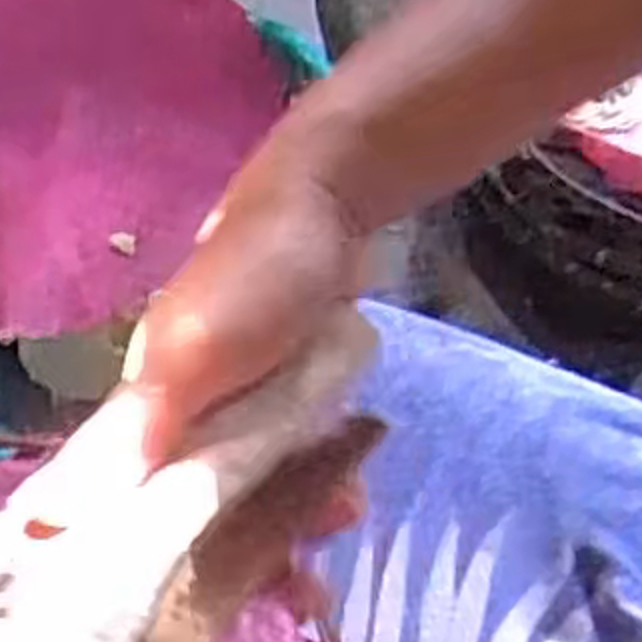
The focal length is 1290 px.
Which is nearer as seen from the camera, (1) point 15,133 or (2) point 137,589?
(2) point 137,589

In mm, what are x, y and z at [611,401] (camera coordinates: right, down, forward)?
(147, 41, 645)

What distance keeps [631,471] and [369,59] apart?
29.2cm

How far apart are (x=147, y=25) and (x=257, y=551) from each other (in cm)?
66.4

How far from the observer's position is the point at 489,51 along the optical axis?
40.4cm

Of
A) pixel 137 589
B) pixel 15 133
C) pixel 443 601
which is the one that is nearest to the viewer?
pixel 137 589

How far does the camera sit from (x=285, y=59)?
0.965 m

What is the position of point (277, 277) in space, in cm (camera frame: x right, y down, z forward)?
(-1.2, -1.2, 36.2)

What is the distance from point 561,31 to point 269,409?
0.511 ft

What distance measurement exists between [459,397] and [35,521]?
1.117ft

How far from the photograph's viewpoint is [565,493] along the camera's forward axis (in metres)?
0.608

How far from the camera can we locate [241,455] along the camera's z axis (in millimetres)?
358

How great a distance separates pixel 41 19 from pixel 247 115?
17.7cm

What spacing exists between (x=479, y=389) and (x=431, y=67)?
0.895 ft

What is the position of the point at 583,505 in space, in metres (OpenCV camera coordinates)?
(0.125, 0.088, 0.605)

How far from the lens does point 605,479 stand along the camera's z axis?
0.610 m

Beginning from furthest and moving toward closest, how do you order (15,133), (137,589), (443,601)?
(15,133) → (443,601) → (137,589)

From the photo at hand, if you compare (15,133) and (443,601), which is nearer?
(443,601)

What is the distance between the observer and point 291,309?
1.208ft

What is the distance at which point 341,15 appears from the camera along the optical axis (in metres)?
1.022

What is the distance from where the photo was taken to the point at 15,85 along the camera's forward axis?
100.9 cm

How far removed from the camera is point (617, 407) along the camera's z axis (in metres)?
0.641
